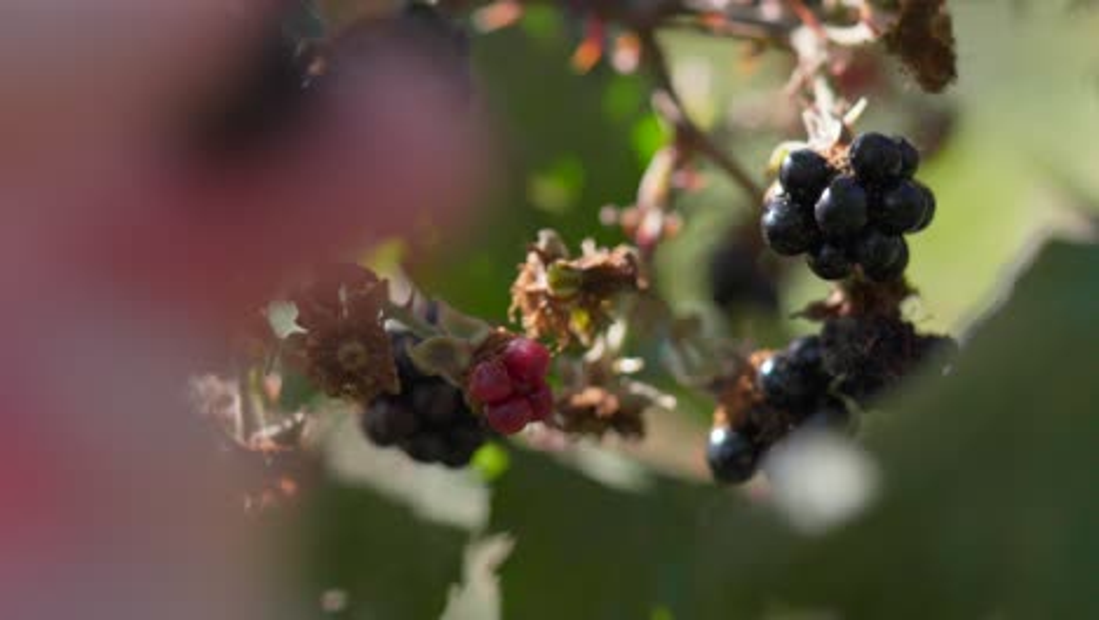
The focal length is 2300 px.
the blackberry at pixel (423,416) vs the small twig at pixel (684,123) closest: the blackberry
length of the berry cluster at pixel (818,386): 2.6 centimeters
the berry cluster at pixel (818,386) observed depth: 22.0 centimeters
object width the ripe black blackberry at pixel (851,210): 1.5 centimeters
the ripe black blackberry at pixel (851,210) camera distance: 20.3 centimeters
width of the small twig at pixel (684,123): 0.2 centimeters
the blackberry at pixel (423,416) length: 1.4 centimeters
